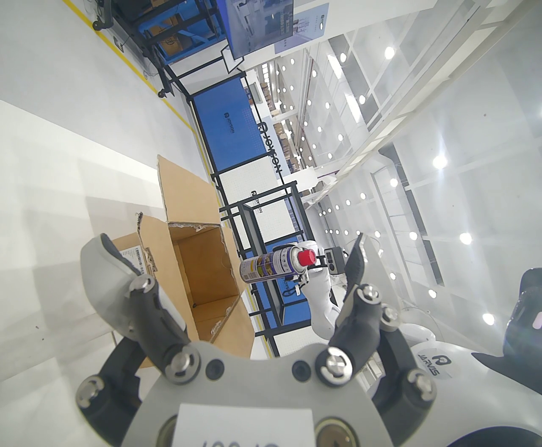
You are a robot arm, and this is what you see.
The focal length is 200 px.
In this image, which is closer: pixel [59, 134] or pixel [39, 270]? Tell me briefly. Pixel [39, 270], I think.
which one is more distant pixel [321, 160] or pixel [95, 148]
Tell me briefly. That's pixel [321, 160].
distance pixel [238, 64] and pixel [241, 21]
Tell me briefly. Best guess: 74.9 cm.
